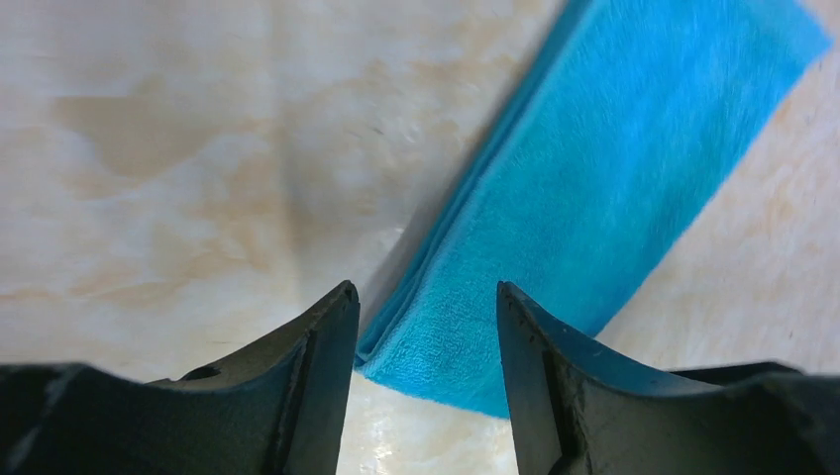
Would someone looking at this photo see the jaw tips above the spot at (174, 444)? yes
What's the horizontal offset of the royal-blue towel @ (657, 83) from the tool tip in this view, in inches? 4.1 in right
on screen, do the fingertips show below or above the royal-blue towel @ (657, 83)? below
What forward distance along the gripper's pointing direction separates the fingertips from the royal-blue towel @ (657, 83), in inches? around 3.9 in
